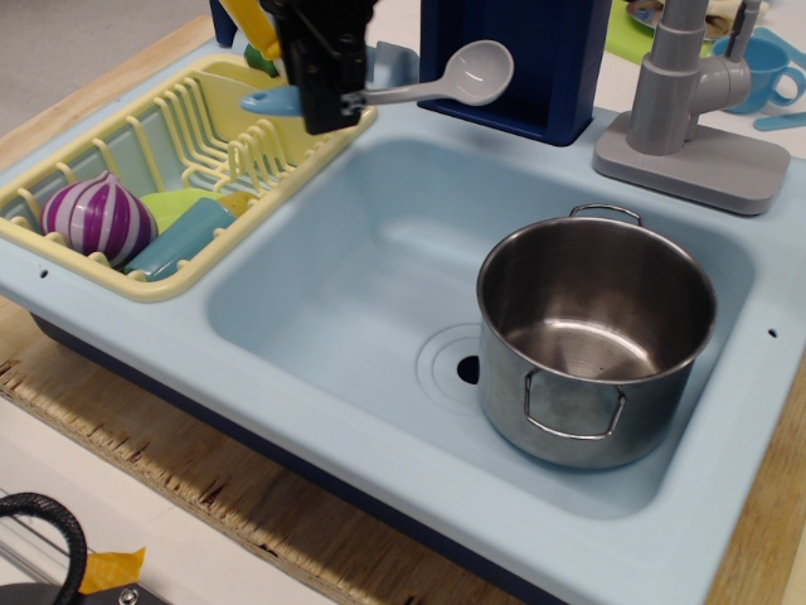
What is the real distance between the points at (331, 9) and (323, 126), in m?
0.060
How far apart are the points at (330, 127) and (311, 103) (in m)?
0.026
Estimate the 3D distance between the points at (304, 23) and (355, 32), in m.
0.046
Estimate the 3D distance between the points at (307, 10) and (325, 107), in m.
0.049
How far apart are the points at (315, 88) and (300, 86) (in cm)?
0.9
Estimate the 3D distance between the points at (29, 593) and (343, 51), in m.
0.223
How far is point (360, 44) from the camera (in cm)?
29.0
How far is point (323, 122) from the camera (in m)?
0.350
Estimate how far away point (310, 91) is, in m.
0.322
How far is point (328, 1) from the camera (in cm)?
30.7
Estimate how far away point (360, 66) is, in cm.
32.2
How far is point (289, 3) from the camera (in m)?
0.311
